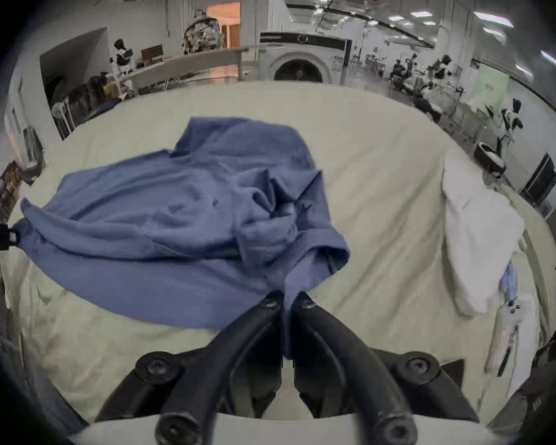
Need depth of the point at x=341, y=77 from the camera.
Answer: 953 mm.
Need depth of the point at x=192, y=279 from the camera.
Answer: 154 mm.
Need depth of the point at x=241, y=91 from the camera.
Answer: 511 mm.
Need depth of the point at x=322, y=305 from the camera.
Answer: 160 mm.
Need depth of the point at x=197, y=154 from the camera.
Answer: 246 mm.
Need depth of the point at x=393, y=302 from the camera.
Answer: 155 mm.
